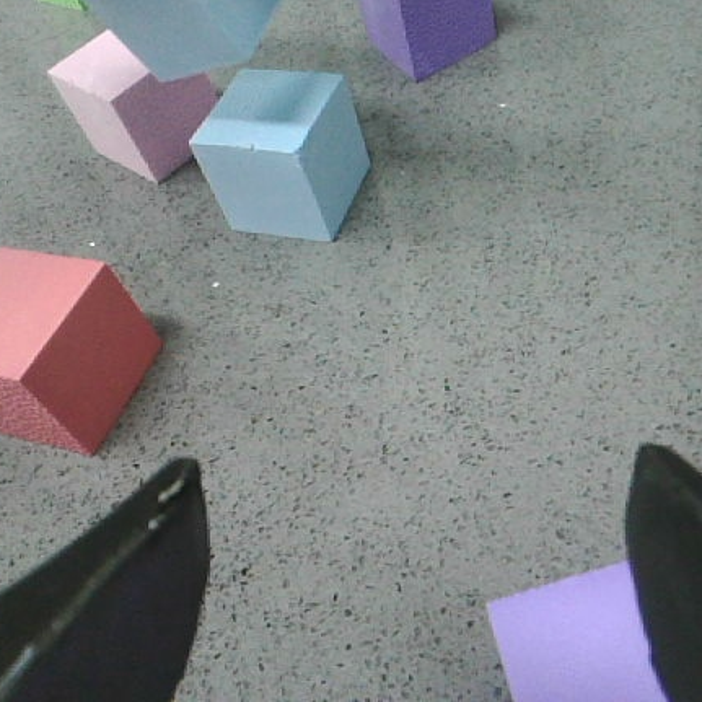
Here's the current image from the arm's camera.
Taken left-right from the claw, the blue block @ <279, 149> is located seven centimetres left.
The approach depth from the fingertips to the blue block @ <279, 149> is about twenty-seven centimetres.
